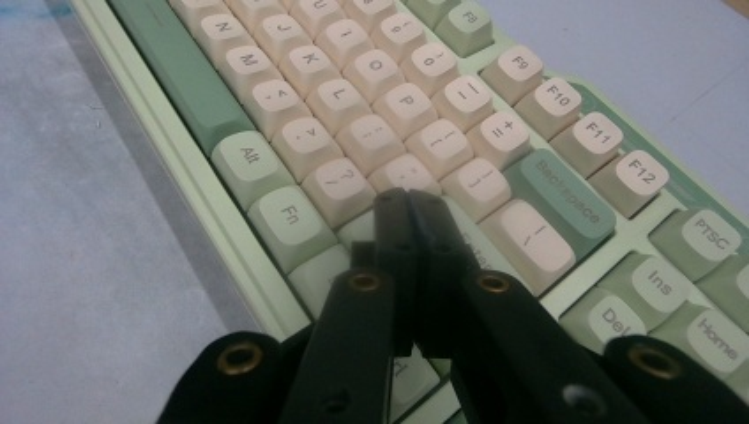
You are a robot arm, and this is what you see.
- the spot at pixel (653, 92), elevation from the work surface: 0.000 meters
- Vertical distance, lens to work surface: 0.126 meters
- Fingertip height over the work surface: 0.027 meters
